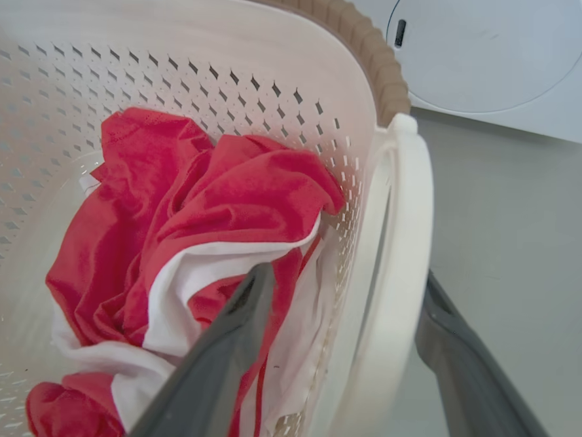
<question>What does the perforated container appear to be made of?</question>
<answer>The perforated container appears to be made of plastic.</answer>
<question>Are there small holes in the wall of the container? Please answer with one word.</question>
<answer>Yes</answer>
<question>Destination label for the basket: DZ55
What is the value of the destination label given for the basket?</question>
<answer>The destination label given for the basket is DZ55.</answer>
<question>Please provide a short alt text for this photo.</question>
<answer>A robot gripper is positioned at the rim of a laundry basket containing red and white fabric.</answer>
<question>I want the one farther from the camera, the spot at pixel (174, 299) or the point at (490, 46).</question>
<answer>point at (490, 46)</answer>
